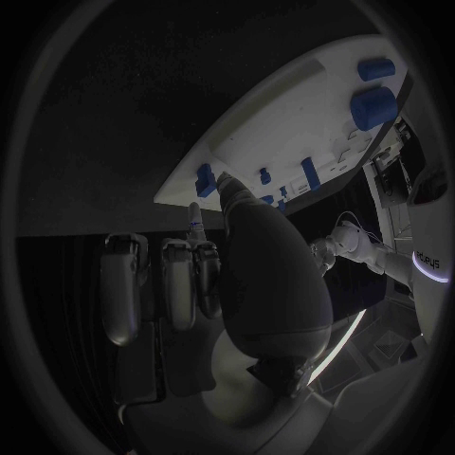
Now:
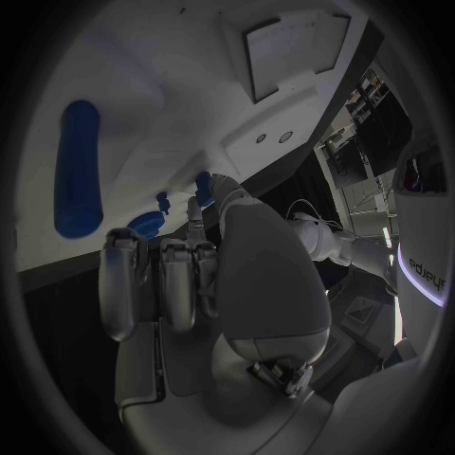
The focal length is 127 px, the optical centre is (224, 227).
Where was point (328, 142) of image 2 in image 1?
[376, 159]
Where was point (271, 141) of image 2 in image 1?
[335, 168]
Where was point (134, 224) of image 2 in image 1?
[262, 198]
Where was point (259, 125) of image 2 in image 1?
[333, 163]
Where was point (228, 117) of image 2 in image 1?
[324, 160]
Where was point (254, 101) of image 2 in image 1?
[337, 161]
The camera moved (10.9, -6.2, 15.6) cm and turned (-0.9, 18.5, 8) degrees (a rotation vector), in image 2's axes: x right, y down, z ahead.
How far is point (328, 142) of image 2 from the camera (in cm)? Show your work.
In image 1: (376, 159)
Lens distortion: too large to triangulate
Depth by eye ≈ 101.9 cm
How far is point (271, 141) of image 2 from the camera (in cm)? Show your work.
In image 1: (335, 168)
Lens distortion: too large to triangulate
Depth by eye ≈ 14.5 cm
